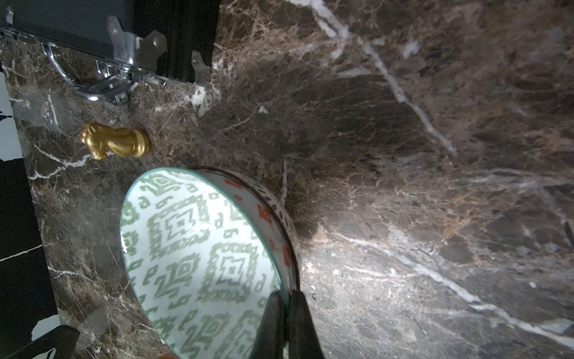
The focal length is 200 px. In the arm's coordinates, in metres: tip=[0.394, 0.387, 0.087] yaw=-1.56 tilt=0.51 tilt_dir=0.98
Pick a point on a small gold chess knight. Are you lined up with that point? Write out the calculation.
Small gold chess knight: pixel (115, 144)
Spot straight below the gripper: (322, 238)
Offset right in the image ≈ -0.190 m
Offset up in the image ≈ 0.066 m
Image right, in the arm's axes = (cos(yaw), sin(yaw)) = (cos(-1.56), sin(-1.56)) = (0.011, -1.000)
Image up, in the arm's axes = (-sin(yaw), cos(yaw)) = (1.000, 0.011)
Move = offset right × image right + offset up × image up = -0.190 × (0.011, -1.000) + 0.066 × (1.000, 0.011) = (0.064, 0.191) m
New position = tip + move = (0.394, 0.387) + (0.064, 0.191) = (0.458, 0.578) m
Distance to move = √(0.064² + 0.191²) = 0.201 m
Lined up (within 0.02 m)? 0.201 ≥ 0.02, so no
